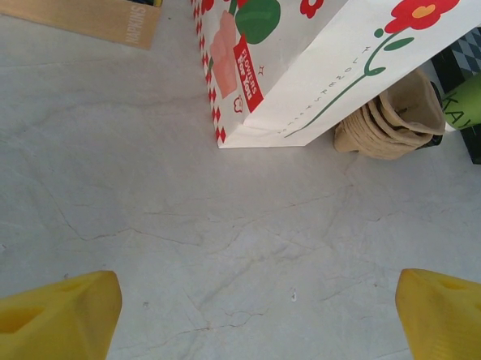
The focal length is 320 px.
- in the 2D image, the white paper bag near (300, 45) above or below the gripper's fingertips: above
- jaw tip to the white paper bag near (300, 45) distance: 164 mm
